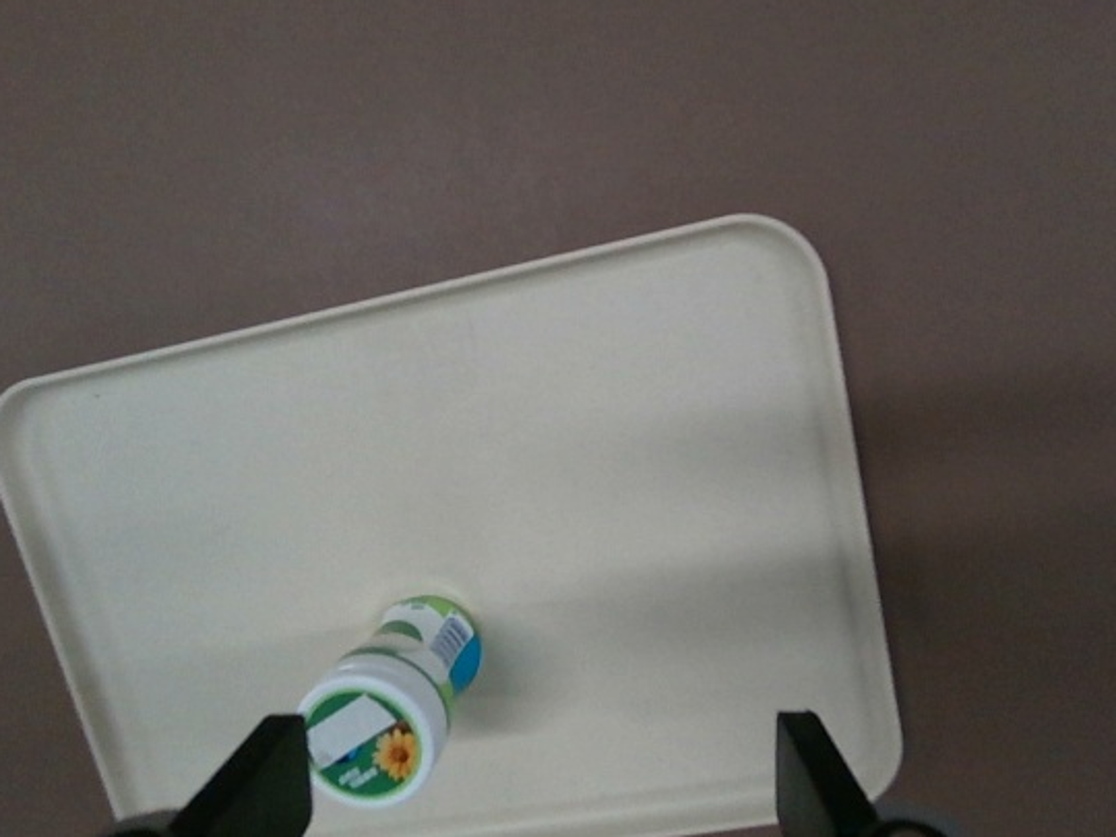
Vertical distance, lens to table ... 337 mm
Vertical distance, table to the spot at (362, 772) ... 101 mm
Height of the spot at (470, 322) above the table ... 0 mm
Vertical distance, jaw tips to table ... 196 mm
